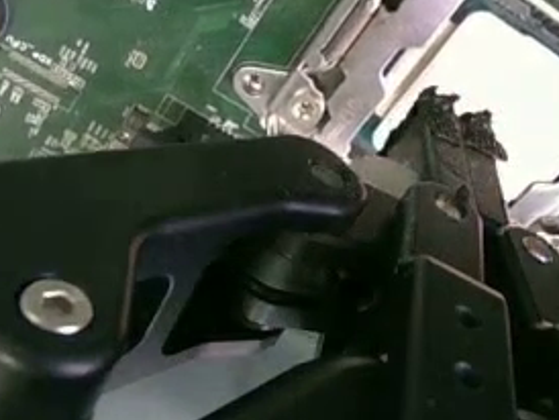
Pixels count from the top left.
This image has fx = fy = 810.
deeper of pixel (329,13) and pixel (296,315): pixel (329,13)
pixel (41,398) vs pixel (439,102) farther: pixel (439,102)
far object pixel (431,176) vs pixel (21,68): pixel (21,68)
pixel (511,15) distance to camera (millimetres): 167
true distance pixel (296,315) to pixel (41,398) (millimetres): 46
Euclidean distance pixel (439,102) to pixel (431,176) (millimetres): 31
point-to-point distance pixel (511,15)–pixel (329,13) (millimetres): 39
